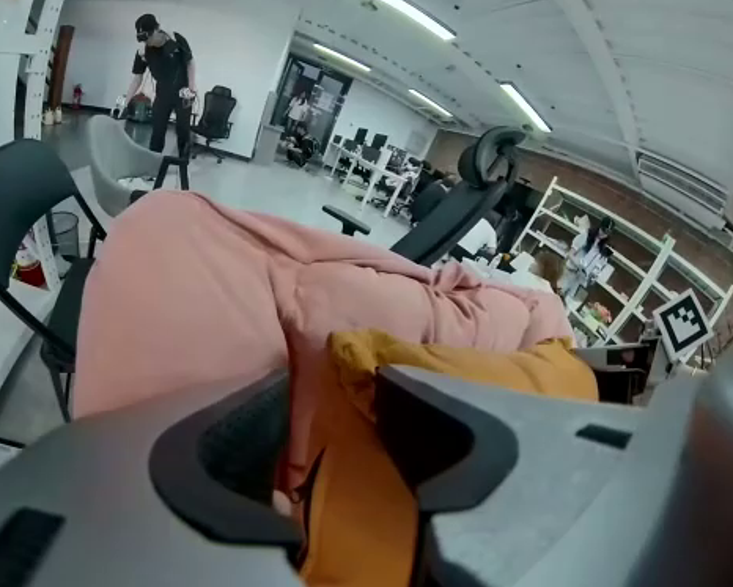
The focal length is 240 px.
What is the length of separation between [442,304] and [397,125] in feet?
18.65

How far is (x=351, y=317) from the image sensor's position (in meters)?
0.19

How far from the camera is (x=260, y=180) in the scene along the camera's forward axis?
2889 mm

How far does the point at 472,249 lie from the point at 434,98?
361.8 cm

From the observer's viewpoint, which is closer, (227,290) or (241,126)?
(227,290)

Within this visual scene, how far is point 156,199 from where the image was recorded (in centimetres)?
9.8

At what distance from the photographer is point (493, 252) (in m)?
2.94

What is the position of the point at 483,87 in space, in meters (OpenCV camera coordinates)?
(2.041, -3.208, 2.811)

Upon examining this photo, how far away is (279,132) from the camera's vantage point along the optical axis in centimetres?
339.3

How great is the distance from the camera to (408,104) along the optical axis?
4.24 meters

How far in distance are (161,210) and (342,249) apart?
0.14 m

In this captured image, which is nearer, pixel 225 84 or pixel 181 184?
pixel 181 184

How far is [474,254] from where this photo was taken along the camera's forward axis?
9.534 ft

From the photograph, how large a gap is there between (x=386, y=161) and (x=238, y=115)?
8.247ft

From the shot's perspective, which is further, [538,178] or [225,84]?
[538,178]

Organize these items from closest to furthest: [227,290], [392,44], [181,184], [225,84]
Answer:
[227,290] < [181,184] < [225,84] < [392,44]

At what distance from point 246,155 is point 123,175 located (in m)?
3.42

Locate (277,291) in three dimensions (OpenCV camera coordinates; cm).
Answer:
(-6.2, 0.0, 15.9)

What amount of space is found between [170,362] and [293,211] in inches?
106.54

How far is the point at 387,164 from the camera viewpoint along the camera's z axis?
3.53 m

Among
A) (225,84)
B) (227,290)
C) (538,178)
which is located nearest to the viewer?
(227,290)

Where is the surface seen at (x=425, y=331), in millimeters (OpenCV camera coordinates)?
(54, 35, 219)

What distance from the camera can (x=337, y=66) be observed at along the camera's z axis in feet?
11.55
